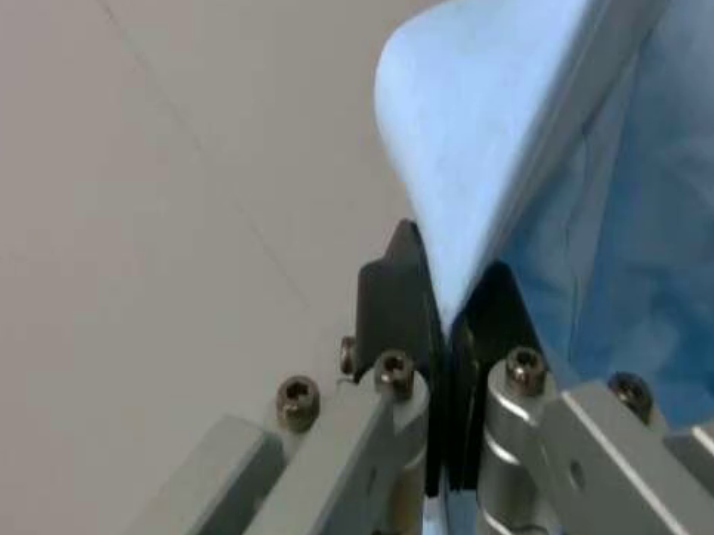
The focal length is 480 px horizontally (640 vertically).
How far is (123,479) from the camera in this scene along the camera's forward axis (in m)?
0.72

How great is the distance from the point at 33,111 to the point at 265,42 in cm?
30.4

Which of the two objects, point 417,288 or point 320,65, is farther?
point 320,65

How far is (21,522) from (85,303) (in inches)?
9.66

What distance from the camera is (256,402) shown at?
77.1 centimetres

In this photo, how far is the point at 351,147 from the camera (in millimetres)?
763

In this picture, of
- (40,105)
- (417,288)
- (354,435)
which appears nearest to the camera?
(354,435)

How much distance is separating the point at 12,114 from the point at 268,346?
40.7cm

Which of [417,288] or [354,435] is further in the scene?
[417,288]

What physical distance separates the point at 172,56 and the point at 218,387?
0.37 meters

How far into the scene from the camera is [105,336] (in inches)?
26.93

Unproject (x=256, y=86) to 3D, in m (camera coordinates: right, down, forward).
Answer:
(-0.146, -0.199, 0.702)

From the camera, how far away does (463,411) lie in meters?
0.10

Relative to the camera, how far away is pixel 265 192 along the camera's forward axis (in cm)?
73.0

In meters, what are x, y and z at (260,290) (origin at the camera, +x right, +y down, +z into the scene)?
(-0.148, 0.026, 0.750)

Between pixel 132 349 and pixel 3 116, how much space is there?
274 mm

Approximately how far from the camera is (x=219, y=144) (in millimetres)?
698

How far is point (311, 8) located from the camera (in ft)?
2.33

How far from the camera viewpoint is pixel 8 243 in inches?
24.78

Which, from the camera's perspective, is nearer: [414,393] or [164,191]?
[414,393]

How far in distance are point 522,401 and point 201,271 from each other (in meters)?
0.68

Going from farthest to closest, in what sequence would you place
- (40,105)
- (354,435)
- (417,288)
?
(40,105) → (417,288) → (354,435)

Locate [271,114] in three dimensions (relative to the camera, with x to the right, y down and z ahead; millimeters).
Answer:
(-127, -171, 715)
